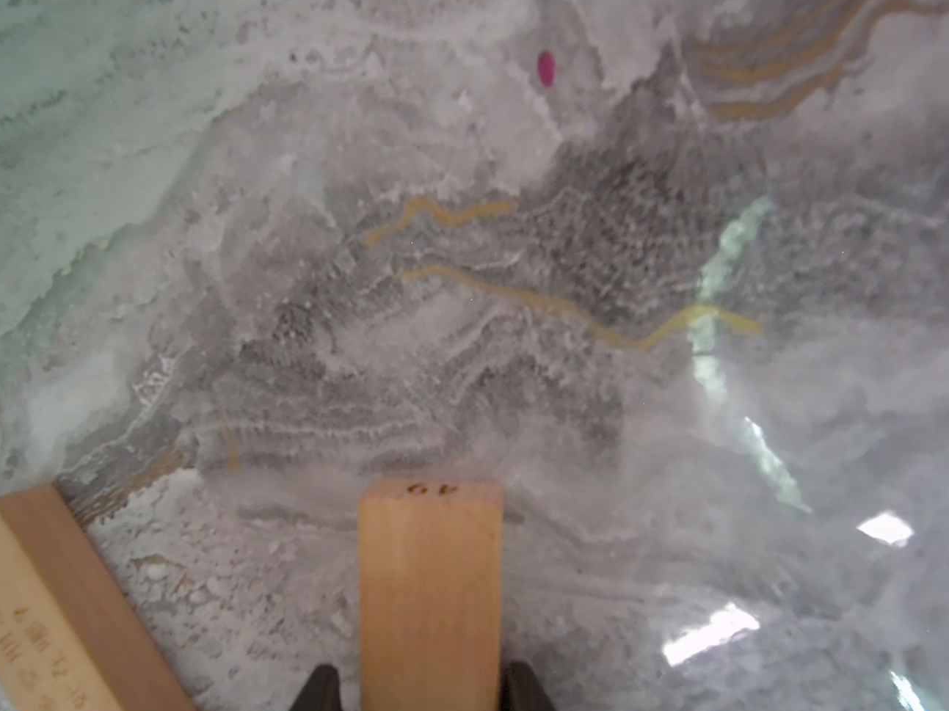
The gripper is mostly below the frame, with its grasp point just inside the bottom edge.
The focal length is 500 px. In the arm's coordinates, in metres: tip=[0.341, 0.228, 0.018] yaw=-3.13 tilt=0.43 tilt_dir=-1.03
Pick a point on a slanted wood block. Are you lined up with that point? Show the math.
Slanted wood block: at (428, 592)
Spot straight below the gripper: (418, 695)
Error right in the image ≈ 0.004 m
Error up in the image ≈ 0.023 m
Image right, in the arm's axes = (cos(yaw), sin(yaw)) = (cos(-3.13), sin(-3.13)) = (-1.000, -0.012)
Image up, in the arm's axes = (-sin(yaw), cos(yaw)) = (0.012, -1.000)
Move = error right · image right + error up · image up = 0.004 · (-1.000, -0.012) + 0.023 · (0.012, -1.000) = (-0.004, -0.023) m
New position = tip + move = (0.341, 0.228) + (-0.004, -0.023) = (0.337, 0.205) m
Distance to move = √((-0.004)² + (-0.023)²) = 0.023 m
Lined up (within 0.02 m)? 0.023 ≥ 0.02, so no
